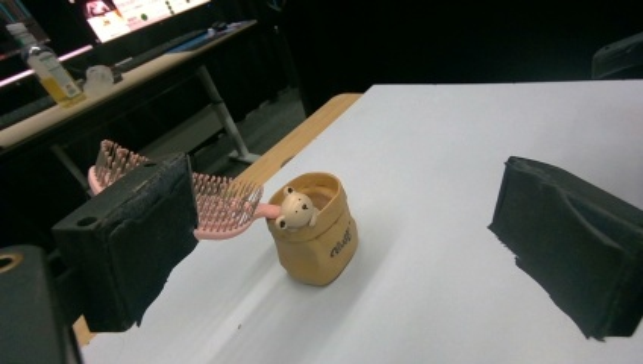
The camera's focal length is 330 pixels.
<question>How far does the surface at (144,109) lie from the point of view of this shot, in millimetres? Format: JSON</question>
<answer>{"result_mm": 1704}</answer>
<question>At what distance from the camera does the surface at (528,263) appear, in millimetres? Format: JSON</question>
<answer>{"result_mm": 83}</answer>
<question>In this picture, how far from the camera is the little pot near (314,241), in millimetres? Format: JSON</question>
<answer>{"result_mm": 284}</answer>
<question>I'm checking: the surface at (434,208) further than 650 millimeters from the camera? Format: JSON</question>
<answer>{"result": false}</answer>
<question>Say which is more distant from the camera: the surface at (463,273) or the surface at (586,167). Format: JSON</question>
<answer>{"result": "surface at (586,167)"}</answer>
